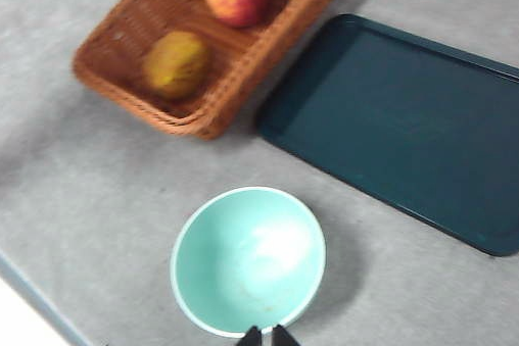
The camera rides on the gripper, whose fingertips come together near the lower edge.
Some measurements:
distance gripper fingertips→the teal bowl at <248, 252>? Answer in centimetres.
about 28.3 centimetres
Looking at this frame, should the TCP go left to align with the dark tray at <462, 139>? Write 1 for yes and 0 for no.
0
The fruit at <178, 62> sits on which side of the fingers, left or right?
left
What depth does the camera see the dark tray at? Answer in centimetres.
about 39.3 centimetres
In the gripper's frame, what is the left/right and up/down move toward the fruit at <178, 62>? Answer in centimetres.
8.5 centimetres left and 6.2 centimetres up
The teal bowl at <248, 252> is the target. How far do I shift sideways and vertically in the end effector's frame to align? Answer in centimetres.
1.4 centimetres left and 9.3 centimetres down
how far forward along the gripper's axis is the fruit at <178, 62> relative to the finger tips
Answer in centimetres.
about 37.9 centimetres
